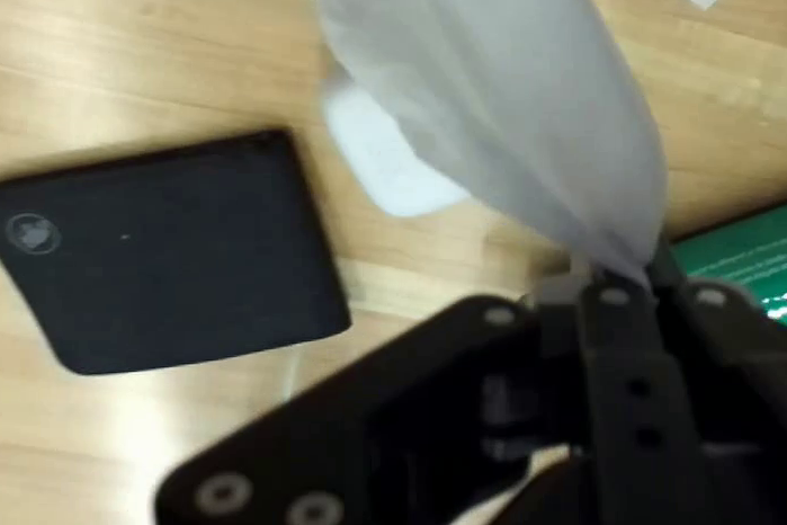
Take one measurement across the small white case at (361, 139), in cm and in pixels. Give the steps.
Physical size: about 5.4 cm
Edges: (322, 100), (434, 211)
Apparent size = sqrt((434 - 322)^2 + (211 - 100)^2) = 158 px
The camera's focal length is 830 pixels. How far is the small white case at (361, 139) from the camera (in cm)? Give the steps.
Distance from the camera = focal length * physical size / apparent size = 830 * 5.4 / 158 = 28.4 cm
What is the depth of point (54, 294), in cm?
31.2
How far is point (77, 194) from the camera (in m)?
0.29
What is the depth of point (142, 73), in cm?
27.4
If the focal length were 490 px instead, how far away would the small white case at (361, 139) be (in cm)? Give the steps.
Distance from the camera = focal length * physical size / apparent size = 490 * 5.4 / 158 = 16.7 cm
